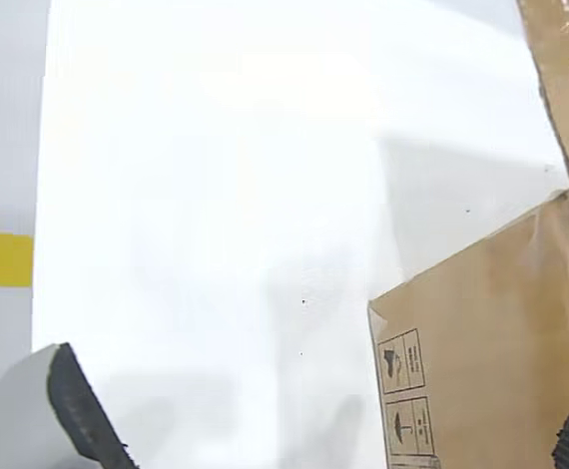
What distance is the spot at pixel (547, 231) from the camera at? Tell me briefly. The z-distance from the camera to the spot at pixel (547, 231) is 18.4 cm.
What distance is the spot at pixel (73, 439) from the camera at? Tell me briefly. The z-distance from the camera to the spot at pixel (73, 439) is 8.4 cm.
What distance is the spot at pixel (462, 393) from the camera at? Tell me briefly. The z-distance from the camera to the spot at pixel (462, 393) is 21.6 cm.
